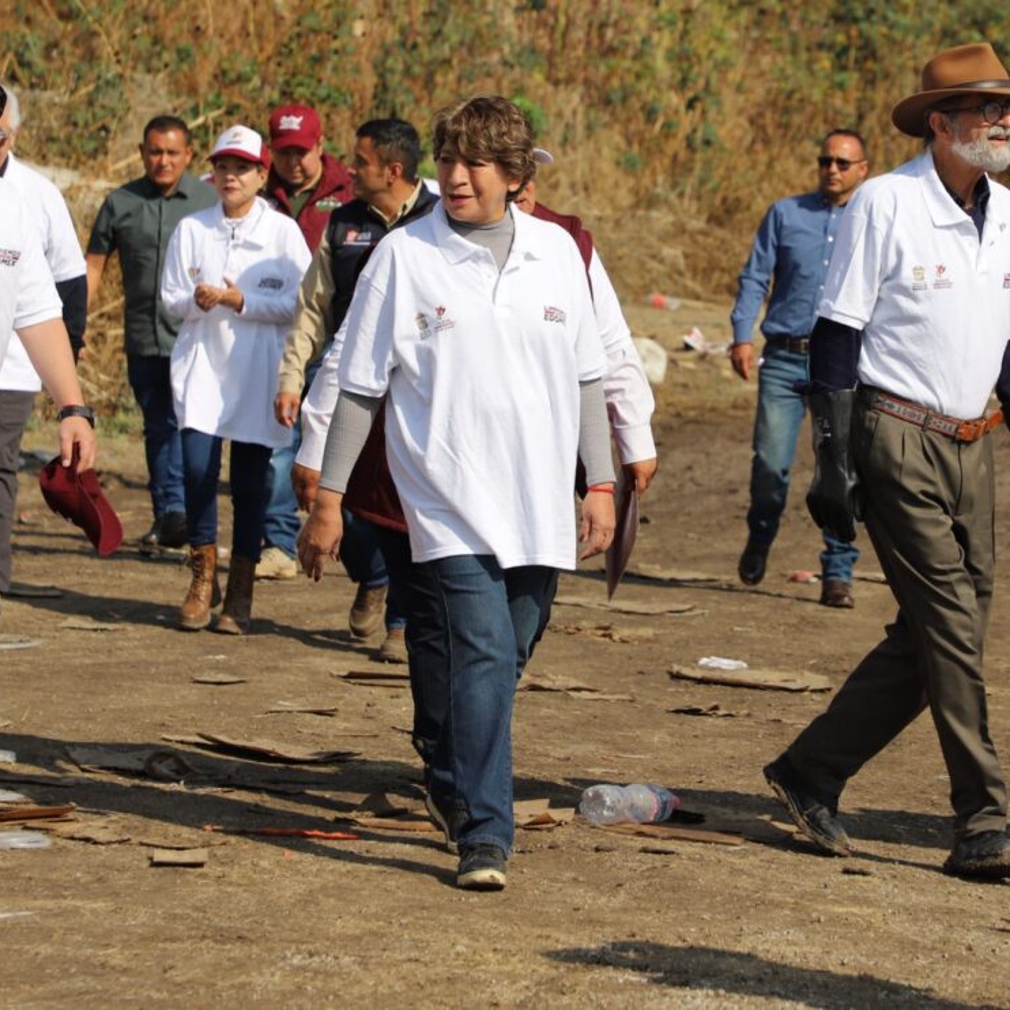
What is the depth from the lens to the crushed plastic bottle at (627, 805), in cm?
1263.2
